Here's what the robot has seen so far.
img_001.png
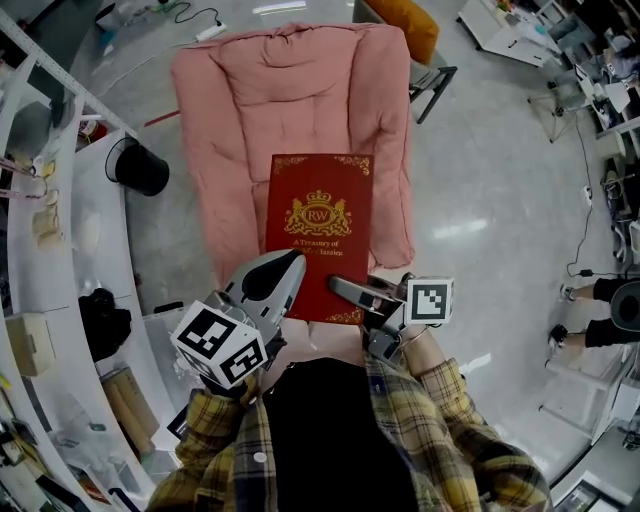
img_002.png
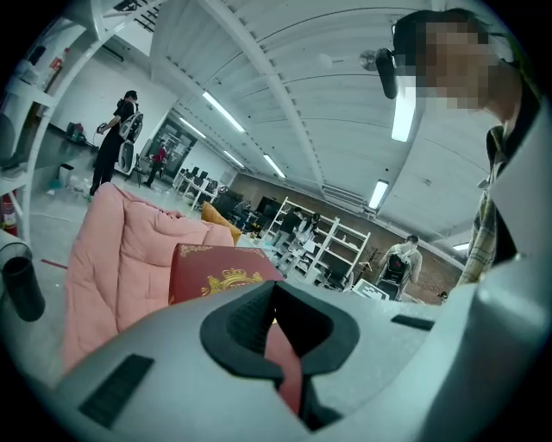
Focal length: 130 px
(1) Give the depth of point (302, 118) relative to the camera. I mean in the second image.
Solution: 2.04 m
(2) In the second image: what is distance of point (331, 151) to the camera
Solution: 2.50 m
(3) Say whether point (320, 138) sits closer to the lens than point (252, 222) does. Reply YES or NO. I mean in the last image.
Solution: YES
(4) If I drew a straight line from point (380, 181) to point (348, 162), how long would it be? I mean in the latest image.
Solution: 0.90 m
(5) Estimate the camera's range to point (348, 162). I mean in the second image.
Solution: 2.52 m
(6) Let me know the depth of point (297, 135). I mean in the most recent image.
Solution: 2.33 m
